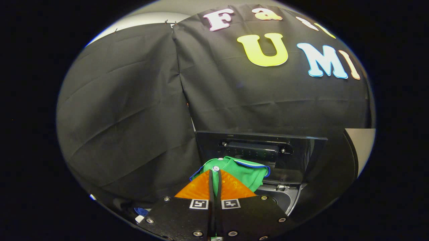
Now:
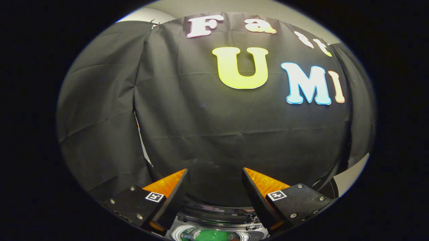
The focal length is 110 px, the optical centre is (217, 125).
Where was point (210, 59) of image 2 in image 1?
[237, 45]
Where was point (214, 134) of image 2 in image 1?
[252, 104]
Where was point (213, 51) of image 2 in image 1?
[237, 39]
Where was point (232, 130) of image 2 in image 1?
[266, 100]
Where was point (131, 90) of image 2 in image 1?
[178, 77]
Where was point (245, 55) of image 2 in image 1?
[265, 40]
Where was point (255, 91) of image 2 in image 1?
[280, 67]
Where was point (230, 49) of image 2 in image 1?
[251, 36]
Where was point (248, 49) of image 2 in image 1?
[265, 35]
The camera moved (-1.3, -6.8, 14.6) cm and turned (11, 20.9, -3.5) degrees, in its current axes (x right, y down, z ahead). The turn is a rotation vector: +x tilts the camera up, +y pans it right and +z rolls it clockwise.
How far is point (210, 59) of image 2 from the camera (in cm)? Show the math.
Match in image 1: (237, 45)
Lens distortion: too large to triangulate
Depth: about 52.0 cm
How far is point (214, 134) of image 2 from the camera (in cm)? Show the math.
Match in image 1: (252, 104)
Lens distortion: small
With the camera's turn undone = (252, 104) rotated by (-11, -20.9, 3.5) degrees = (211, 127)
Parallax in y = 127 - 134 = -7 px, too small to triangulate
Depth: about 59.0 cm
